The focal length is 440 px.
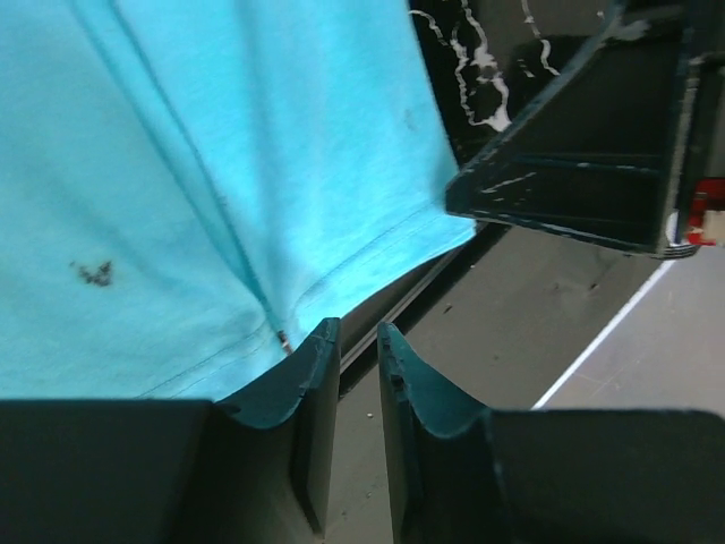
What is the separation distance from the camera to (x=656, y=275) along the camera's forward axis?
0.976 feet

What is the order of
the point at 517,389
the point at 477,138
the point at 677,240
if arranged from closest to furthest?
the point at 677,240 < the point at 477,138 < the point at 517,389

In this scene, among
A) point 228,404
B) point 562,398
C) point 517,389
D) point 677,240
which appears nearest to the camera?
point 228,404

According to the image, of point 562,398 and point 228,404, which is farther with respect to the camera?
point 562,398

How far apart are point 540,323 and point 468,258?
72 mm

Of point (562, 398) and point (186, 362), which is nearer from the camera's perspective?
point (186, 362)

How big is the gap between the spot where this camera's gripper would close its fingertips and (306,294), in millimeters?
36

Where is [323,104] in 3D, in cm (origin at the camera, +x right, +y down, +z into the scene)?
(-1.5, -6.3, 16.1)

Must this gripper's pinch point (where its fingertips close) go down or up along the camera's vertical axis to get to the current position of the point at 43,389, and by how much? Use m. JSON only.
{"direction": "down", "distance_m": 0.019}

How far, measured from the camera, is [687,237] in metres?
0.13

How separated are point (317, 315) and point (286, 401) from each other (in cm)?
10.0

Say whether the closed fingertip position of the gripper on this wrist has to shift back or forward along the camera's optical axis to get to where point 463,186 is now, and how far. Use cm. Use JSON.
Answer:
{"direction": "forward", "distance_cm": 2.3}

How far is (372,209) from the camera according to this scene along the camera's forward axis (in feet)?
0.60

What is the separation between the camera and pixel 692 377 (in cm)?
37.7

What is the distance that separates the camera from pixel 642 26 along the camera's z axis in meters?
0.12

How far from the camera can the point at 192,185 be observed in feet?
0.49

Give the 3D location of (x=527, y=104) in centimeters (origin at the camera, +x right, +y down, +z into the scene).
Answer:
(7.7, -8.0, 20.6)

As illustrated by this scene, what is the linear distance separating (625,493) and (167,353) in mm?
162

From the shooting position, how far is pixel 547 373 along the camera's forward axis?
0.917 feet

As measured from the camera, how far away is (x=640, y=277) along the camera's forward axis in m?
0.29

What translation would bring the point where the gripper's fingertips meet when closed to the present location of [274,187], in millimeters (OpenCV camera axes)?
(-31, -52, 12)

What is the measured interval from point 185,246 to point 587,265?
22.2 cm

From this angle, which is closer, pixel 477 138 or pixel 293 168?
pixel 293 168

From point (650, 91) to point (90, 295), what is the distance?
0.18 meters

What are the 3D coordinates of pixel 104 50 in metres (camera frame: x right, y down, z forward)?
(-0.077, -0.067, 0.129)

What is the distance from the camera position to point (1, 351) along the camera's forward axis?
141 millimetres

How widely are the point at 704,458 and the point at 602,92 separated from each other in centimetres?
13.1
